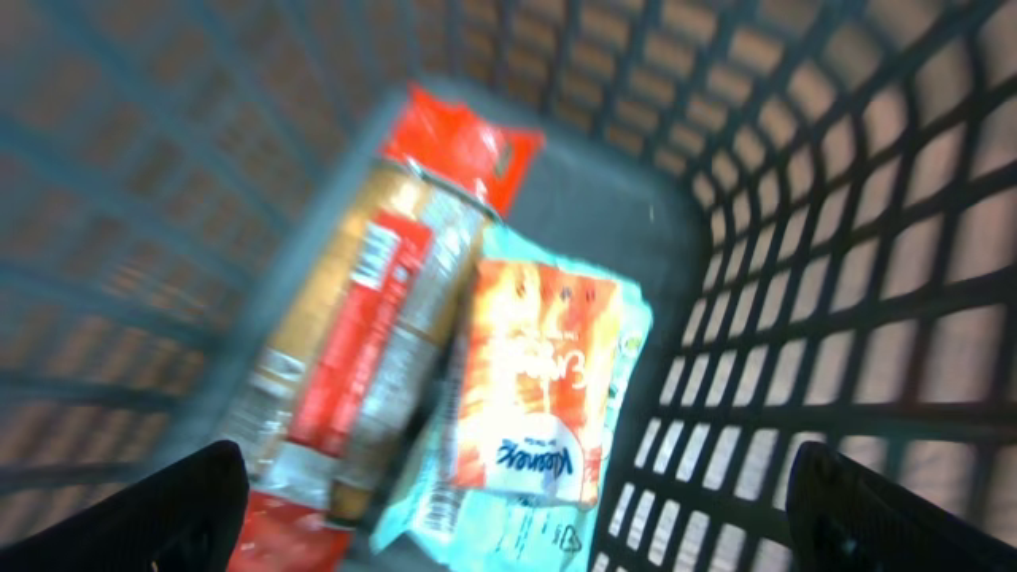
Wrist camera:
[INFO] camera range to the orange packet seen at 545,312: 17.5 centimeters
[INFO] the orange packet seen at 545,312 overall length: 7.4 centimeters
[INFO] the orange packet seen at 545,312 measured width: 4.8 centimeters
